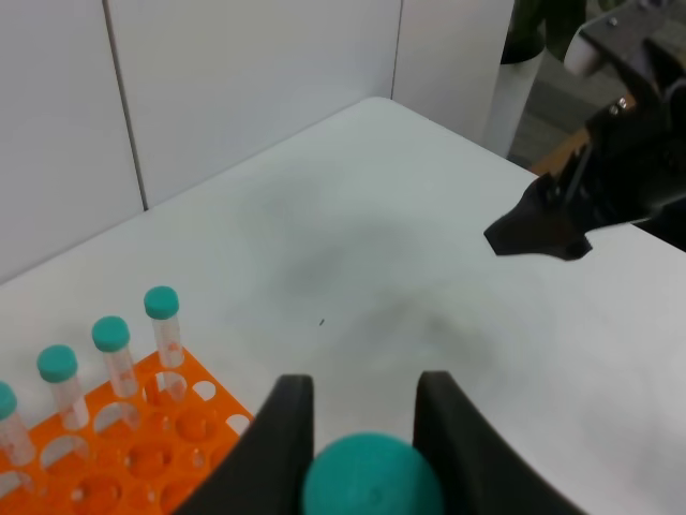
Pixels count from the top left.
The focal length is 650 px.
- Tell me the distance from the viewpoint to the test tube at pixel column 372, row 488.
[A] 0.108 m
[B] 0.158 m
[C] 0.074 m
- A
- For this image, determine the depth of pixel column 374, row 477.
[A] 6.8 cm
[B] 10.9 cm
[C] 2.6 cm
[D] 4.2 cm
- B
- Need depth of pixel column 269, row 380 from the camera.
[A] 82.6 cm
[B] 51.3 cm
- B
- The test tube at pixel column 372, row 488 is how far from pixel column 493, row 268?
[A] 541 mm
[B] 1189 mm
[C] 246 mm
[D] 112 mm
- A
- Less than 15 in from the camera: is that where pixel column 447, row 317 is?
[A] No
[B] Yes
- A
